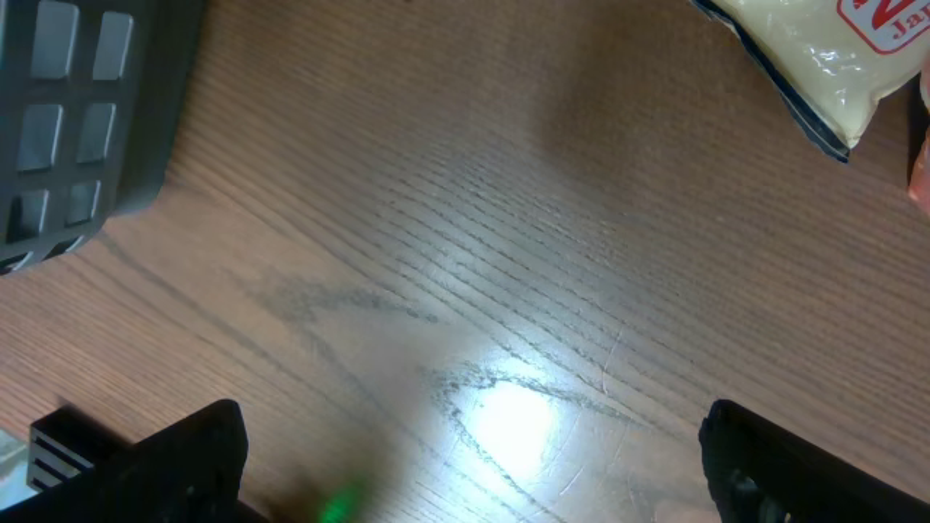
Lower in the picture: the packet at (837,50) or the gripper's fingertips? the gripper's fingertips
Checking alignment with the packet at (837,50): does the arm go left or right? right
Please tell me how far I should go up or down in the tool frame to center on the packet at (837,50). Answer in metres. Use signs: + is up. 0.068
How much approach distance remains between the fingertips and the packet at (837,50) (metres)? 0.074
